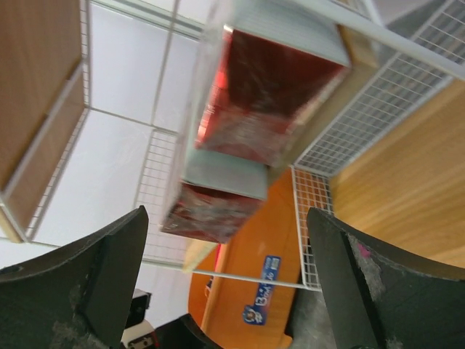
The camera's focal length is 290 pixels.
How far is the red boxes at pixel <272, 95> displaced sideways from the gripper fingers? Tell me briefly. 1.6 cm to the right.
